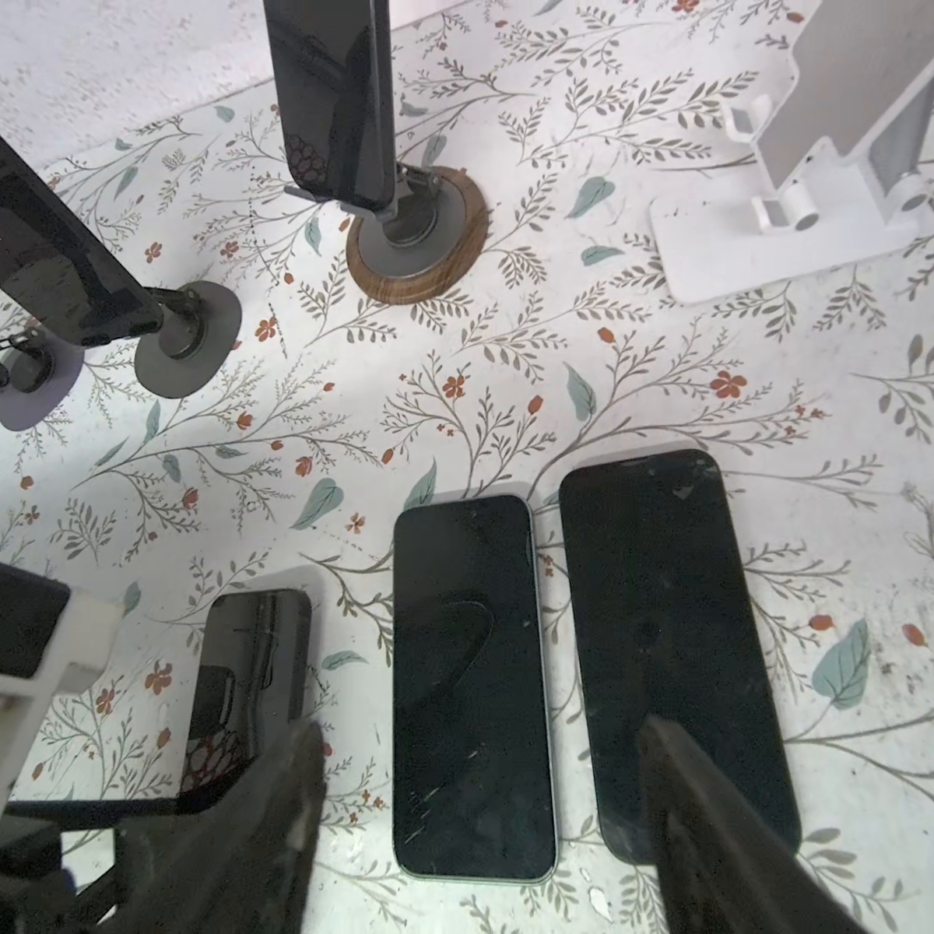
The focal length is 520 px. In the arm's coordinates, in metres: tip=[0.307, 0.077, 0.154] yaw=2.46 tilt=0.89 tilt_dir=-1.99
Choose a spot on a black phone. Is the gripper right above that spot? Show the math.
Black phone: pixel (330, 36)
Going straight down, the gripper lands at: (579, 708)
Gap right in the picture ≈ -0.075 m
Gap up in the picture ≈ 0.257 m
Picture right, in the arm's axes = (cos(yaw), sin(yaw)) = (cos(2.46), sin(2.46)) = (-0.777, 0.630)
Picture up, in the arm's axes = (-sin(yaw), cos(yaw)) = (-0.630, -0.777)
Move = gap right × picture right + gap up × picture up = -0.075 × (-0.777, 0.630) + 0.257 × (-0.630, -0.777) = (-0.104, -0.247) m
Goal = tip + move = (0.307, 0.077) + (-0.104, -0.247) = (0.203, -0.170) m
Distance to move = √((-0.104)² + (-0.247)²) = 0.268 m
Lined up (within 0.02 m)? 0.268 ≥ 0.02, so no
